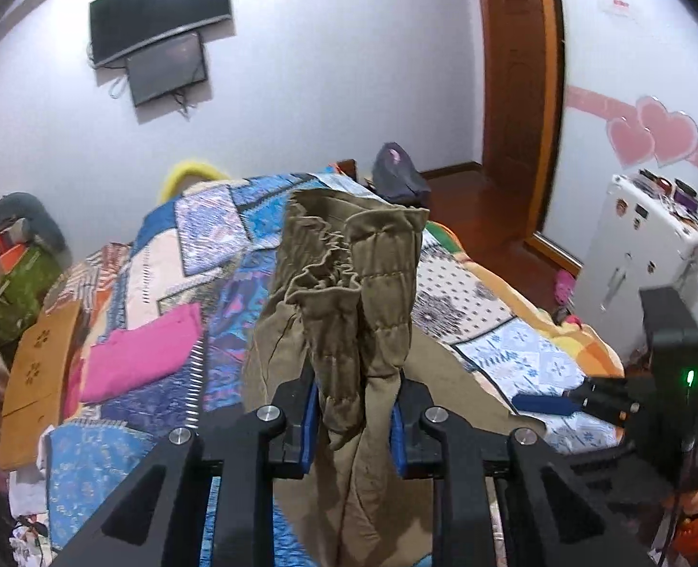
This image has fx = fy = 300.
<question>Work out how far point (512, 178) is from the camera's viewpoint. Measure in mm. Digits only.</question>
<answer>1923</answer>
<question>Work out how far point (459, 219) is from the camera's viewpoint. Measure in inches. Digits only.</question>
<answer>65.6</answer>
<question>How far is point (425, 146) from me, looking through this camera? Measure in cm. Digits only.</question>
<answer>195.1</answer>
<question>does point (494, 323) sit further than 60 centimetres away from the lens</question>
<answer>No.</answer>
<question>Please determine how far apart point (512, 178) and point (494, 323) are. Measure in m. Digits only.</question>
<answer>2.049</answer>
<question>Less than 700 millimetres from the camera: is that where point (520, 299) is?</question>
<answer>Yes.</answer>
